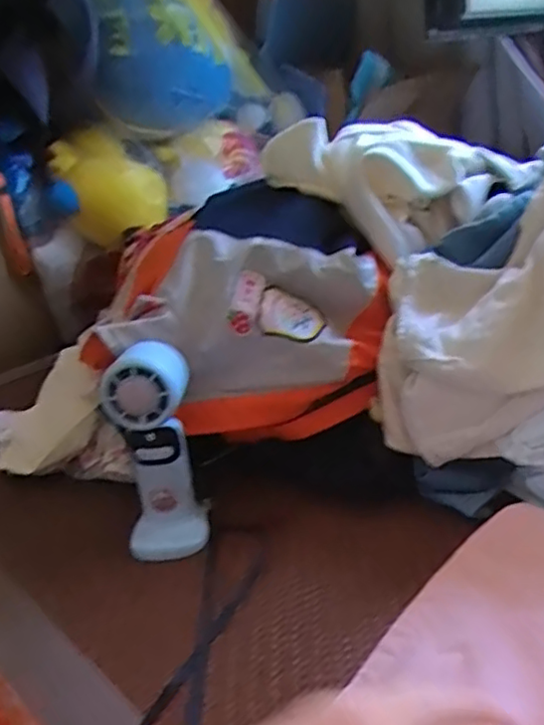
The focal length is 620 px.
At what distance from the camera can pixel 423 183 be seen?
23.52 inches

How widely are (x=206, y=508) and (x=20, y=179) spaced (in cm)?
63.3

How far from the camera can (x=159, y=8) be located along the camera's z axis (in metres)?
0.87

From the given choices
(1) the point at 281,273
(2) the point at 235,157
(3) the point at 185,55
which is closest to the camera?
(1) the point at 281,273

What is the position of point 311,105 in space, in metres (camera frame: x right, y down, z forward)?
(0.077, -0.485, 1.207)

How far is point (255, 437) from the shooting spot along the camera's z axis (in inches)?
22.54

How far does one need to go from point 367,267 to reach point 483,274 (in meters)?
0.10

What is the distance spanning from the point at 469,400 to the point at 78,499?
1.298 feet

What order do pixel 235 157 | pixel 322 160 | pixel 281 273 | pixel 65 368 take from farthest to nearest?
pixel 235 157
pixel 65 368
pixel 322 160
pixel 281 273

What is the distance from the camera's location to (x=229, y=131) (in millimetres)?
1062

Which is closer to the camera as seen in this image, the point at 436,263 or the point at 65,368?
the point at 436,263

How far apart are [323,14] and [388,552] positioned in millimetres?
1184

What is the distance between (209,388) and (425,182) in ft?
0.93

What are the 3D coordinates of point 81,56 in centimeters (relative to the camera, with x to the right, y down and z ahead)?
(-26.8, -43.2, 92.7)

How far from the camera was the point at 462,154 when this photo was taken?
624 mm

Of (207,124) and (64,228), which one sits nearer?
(64,228)

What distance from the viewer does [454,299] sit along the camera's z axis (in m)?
0.55

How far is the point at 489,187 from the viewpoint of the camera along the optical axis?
0.61 m

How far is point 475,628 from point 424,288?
28.9 centimetres

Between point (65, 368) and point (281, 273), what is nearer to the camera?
point (281, 273)

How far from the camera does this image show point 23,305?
1.01 metres

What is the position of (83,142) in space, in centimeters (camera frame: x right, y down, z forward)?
(-27.0, -31.4, 93.5)

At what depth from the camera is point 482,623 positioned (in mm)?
405
